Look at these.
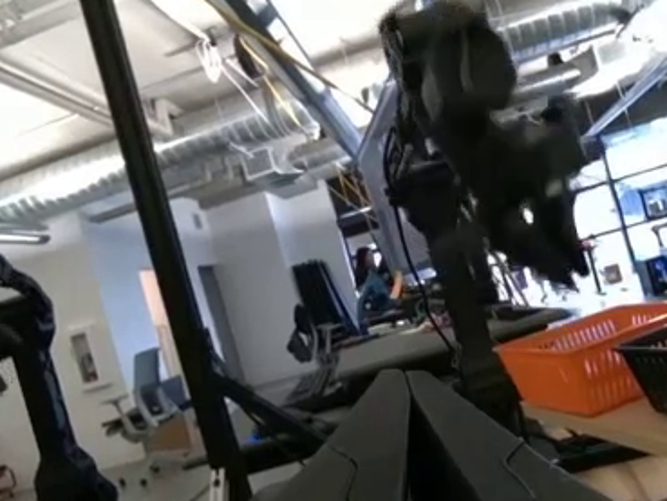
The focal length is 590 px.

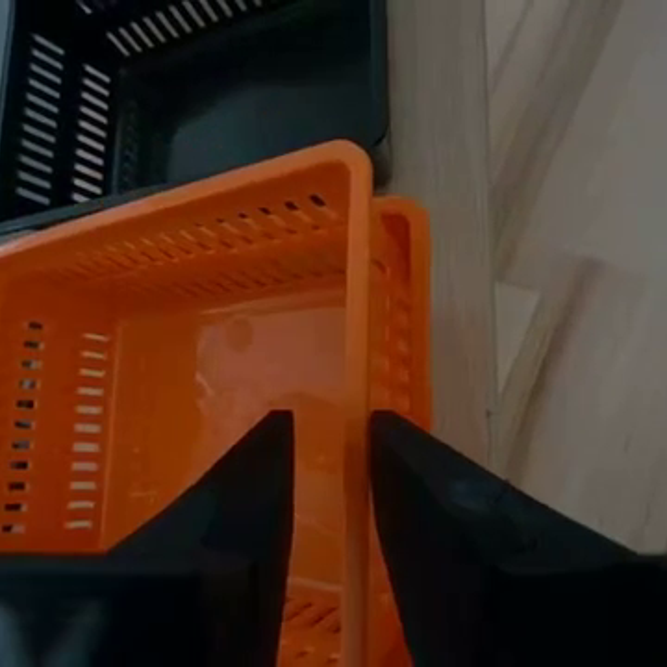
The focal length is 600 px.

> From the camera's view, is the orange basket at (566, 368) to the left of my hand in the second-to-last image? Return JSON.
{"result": false}
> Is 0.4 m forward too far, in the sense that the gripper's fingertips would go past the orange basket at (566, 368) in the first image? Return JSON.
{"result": true}
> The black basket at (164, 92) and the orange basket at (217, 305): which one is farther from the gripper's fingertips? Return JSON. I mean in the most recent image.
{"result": "black basket"}
